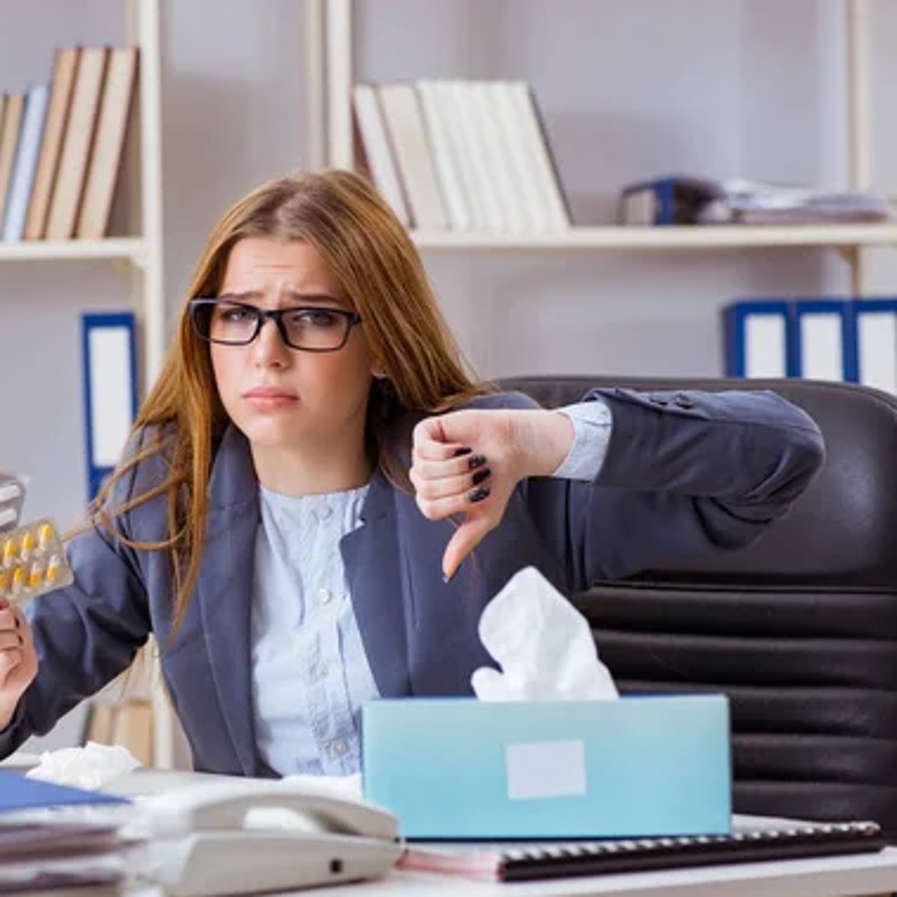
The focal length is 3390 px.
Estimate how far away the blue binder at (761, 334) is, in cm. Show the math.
Endpoints: (757, 299), (757, 378)
Real size ≈ 11.9 cm
Size in pixels = 378 − 299 = 79 px
Depth = focal length × real size ÷ size in pixels = 3390 × 11.9 ÷ 79 = 510.6 cm
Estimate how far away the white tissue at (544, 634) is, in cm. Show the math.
Endpoints: (471, 683), (614, 684)
Real size ≈ 11.2 cm
Size in pixels = √((614 − 471)² + (684 − 683)²) = 143 px
Depth = focal length × real size ÷ size in pixels = 3390 × 11.2 ÷ 143 = 265.5 cm
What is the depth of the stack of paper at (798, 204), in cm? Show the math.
Endpoints: (708, 201), (896, 207)
Real size ≈ 28.0 cm
Size in pixels = √((896 − 708)² + (207 − 201)²) = 188 px
Depth = focal length × real size ÷ size in pixels = 3390 × 28.0 ÷ 188 = 504.9 cm
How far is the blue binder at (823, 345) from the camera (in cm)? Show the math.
Endpoints: (822, 298), (822, 380)
Real size ≈ 12.2 cm
Size in pixels = 380 − 298 = 82 px
Depth = focal length × real size ÷ size in pixels = 3390 × 12.2 ÷ 82 = 504.4 cm
